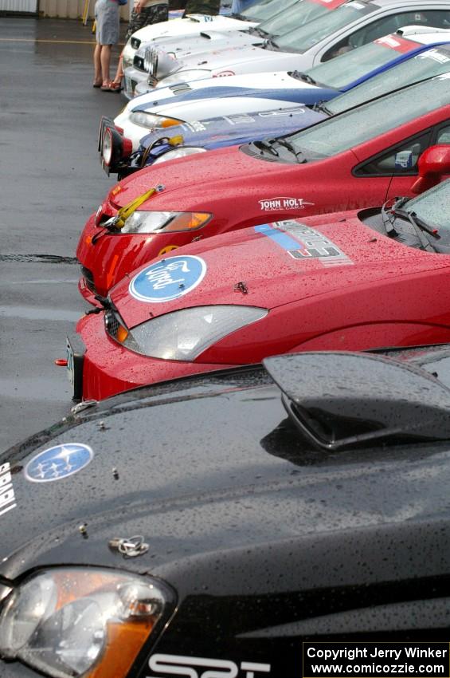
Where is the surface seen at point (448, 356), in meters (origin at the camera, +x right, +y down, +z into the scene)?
(0.64, 0.05, 6.15)

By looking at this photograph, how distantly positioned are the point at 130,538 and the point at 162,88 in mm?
15433

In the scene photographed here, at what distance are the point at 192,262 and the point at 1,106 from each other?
1832cm

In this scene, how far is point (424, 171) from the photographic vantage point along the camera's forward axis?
10672mm

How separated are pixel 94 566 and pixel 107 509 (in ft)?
1.45

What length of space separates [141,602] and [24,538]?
0.71m

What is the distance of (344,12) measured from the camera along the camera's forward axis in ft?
70.6

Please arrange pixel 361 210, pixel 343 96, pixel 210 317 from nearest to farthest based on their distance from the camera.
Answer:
pixel 210 317 < pixel 361 210 < pixel 343 96

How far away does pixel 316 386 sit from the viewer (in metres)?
4.93

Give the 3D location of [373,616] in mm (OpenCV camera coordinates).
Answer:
(278, 517, 3998)

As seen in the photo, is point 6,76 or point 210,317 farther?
point 6,76

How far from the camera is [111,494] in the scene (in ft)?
15.7

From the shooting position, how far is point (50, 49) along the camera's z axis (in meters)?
37.7

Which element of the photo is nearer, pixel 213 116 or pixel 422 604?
pixel 422 604

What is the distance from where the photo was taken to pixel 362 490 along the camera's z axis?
443 centimetres

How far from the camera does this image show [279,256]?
898 cm

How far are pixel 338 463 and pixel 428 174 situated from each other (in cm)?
644

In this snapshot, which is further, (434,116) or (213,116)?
(213,116)

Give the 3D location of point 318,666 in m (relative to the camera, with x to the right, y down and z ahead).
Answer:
(0.18, 0.61, 4.01)

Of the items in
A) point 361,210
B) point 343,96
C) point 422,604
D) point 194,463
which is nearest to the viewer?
point 422,604

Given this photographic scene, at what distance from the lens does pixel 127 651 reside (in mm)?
4020

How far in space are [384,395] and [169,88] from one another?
574 inches

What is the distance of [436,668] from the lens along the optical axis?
4055 millimetres
